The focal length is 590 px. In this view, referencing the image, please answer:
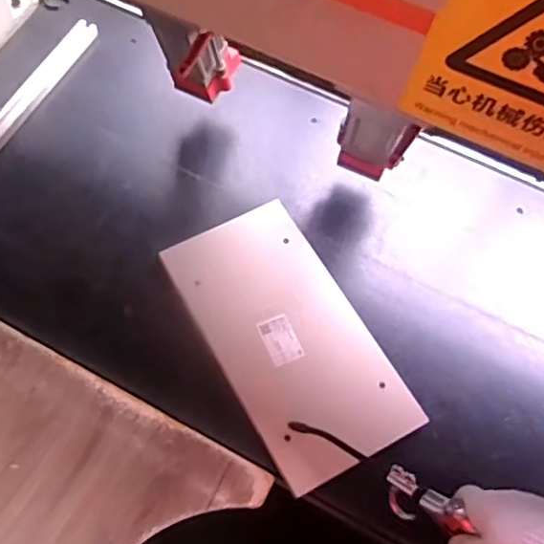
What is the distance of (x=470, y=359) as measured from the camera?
30.32 inches

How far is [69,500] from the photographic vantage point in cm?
64.2

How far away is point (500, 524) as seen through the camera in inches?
19.53

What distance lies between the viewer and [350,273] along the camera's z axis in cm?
80.7

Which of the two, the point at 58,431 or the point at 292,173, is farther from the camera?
the point at 292,173

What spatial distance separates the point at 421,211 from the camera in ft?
2.98

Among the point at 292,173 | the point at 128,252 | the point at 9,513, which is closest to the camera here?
the point at 9,513

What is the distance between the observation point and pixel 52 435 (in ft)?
2.19

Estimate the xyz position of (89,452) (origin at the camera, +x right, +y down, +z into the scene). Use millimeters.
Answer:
(-220, 217, 663)

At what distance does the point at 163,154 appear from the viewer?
0.88m

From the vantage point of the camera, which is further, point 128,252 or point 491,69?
point 128,252

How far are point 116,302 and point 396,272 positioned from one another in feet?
1.24

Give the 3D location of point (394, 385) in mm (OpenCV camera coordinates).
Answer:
(143, 142, 722)

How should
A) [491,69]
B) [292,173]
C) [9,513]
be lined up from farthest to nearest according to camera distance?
[292,173], [9,513], [491,69]

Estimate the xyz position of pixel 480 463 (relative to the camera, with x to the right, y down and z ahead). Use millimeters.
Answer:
(244, 233, 717)

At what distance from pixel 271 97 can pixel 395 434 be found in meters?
0.55

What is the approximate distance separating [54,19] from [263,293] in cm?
60.6

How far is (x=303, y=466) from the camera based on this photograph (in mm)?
671

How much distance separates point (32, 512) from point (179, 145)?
553 millimetres

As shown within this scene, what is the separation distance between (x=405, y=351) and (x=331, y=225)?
0.21 meters

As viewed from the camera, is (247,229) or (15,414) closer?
(15,414)

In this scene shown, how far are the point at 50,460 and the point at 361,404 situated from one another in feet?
1.24

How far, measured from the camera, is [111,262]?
2.499 feet
